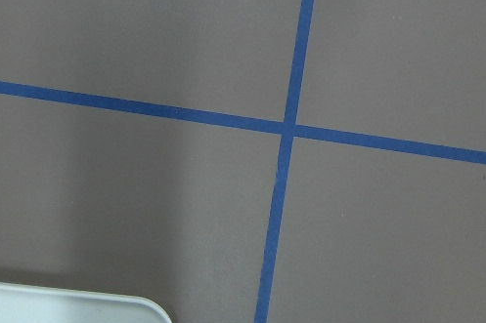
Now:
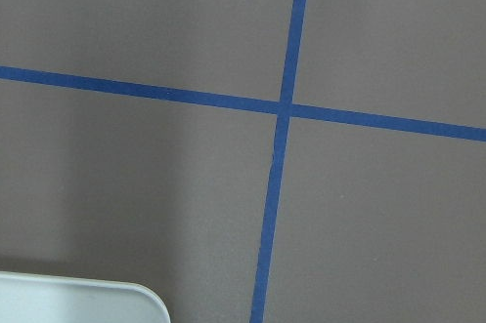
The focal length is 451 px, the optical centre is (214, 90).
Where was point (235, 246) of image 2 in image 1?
[238, 262]
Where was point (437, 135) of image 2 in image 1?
[435, 156]
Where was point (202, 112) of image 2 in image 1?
[209, 131]
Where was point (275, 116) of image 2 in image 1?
[279, 136]
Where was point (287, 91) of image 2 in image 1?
[291, 112]
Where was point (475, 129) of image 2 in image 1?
[471, 151]
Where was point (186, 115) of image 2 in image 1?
[193, 134]
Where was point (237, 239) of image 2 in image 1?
[240, 255]
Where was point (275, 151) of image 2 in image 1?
[278, 170]
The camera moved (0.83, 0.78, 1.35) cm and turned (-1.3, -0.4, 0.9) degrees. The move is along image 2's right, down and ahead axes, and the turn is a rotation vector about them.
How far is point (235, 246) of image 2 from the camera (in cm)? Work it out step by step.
Match in image 1: (238, 262)
Lens distortion: small
With the camera's turn undone = (238, 262) rotated by (1.3, 0.4, -0.9) degrees = (244, 250)
Disparity in x = 244 - 235 = 9 px, too small to triangulate
Depth ≈ 35.7 cm
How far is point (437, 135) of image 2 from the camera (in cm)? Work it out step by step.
Match in image 1: (435, 156)
Lens distortion: small
With the camera's turn undone = (435, 156) rotated by (1.3, 0.4, -0.9) degrees = (439, 142)
Disparity in y = 142 - 135 = 7 px, too small to triangulate
Depth ≈ 35.5 cm
